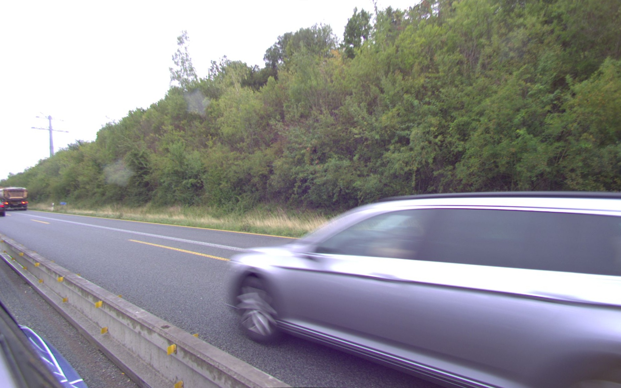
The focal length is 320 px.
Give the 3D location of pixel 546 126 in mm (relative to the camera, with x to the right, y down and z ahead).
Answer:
(7656, -2055, 10245)

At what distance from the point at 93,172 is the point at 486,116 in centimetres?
4430

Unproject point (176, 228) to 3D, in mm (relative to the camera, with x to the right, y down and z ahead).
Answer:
(-6473, 1704, 16106)

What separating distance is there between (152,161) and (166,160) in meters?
1.20

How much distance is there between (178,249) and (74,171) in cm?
4493

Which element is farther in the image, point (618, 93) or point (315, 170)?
point (315, 170)

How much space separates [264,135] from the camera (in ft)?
77.4

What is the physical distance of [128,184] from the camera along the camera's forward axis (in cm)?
2962

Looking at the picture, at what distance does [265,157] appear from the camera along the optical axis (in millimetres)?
20935

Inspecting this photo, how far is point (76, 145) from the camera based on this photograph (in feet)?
231

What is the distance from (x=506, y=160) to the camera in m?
9.50

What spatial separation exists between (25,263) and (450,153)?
12560 mm

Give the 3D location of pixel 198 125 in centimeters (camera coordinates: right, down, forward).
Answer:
(-1010, -621, 3043)

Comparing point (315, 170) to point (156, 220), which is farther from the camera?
point (156, 220)

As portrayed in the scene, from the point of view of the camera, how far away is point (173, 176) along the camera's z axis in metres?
24.9

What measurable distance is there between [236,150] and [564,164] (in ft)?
66.4

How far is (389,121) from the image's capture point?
1390cm

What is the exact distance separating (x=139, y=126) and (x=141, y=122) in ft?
13.1

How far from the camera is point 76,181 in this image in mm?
40516

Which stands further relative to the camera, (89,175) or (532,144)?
(89,175)

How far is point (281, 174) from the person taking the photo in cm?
1640

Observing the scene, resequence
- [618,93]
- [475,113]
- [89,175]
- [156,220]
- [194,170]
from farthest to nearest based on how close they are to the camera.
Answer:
[89,175] → [194,170] → [156,220] → [475,113] → [618,93]

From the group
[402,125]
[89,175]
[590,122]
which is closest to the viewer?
[590,122]
